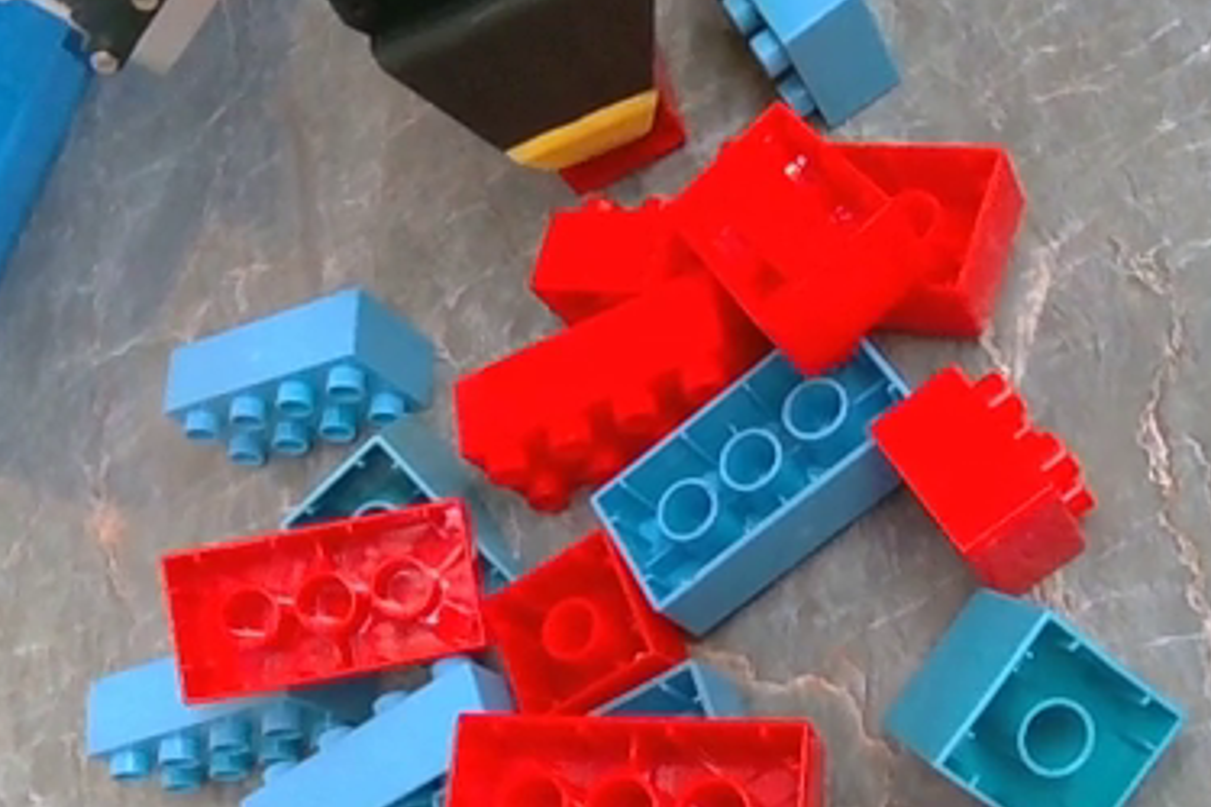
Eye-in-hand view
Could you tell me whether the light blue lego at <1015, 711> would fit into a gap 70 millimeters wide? Yep.
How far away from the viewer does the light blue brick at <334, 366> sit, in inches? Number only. 12.1
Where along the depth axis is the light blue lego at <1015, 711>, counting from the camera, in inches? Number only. 8.2
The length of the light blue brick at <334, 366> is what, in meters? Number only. 0.066
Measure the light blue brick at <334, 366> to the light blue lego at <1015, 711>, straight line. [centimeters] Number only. 18.1
